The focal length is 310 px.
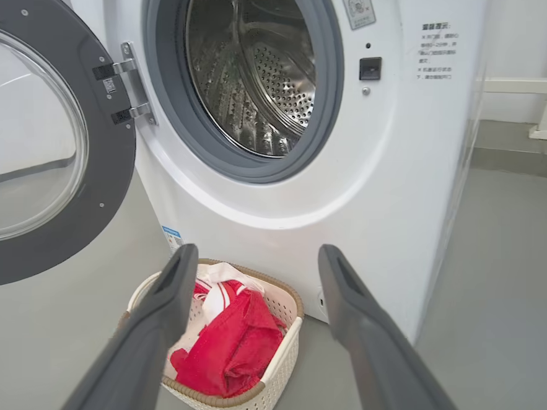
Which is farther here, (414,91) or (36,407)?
(36,407)

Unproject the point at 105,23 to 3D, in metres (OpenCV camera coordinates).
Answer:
(-0.256, -0.277, 0.435)

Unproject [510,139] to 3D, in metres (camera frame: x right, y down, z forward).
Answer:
(0.684, -0.191, 0.923)

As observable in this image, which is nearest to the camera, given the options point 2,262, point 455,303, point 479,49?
point 479,49

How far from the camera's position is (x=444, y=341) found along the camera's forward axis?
20.70 inches

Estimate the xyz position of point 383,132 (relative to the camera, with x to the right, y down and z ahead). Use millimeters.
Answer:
(116, -77, 335)

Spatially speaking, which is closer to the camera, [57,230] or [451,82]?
[451,82]

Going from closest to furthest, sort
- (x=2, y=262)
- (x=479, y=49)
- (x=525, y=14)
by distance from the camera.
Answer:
(x=479, y=49), (x=2, y=262), (x=525, y=14)

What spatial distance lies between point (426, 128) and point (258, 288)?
35.7cm

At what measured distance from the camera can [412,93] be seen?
0.949ft

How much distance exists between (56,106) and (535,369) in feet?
2.667

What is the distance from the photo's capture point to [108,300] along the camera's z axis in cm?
70.0

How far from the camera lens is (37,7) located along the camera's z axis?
36.1 cm

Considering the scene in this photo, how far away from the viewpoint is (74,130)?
436 millimetres

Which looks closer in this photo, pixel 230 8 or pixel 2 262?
pixel 2 262

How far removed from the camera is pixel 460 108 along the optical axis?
0.277m

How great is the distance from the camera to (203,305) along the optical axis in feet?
1.856

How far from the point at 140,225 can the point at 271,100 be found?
0.588 meters

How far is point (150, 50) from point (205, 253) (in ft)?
1.330

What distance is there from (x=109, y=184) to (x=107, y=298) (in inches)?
14.11

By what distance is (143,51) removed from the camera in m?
0.453

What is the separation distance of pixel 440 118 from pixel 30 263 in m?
0.586

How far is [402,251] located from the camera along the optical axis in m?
0.388
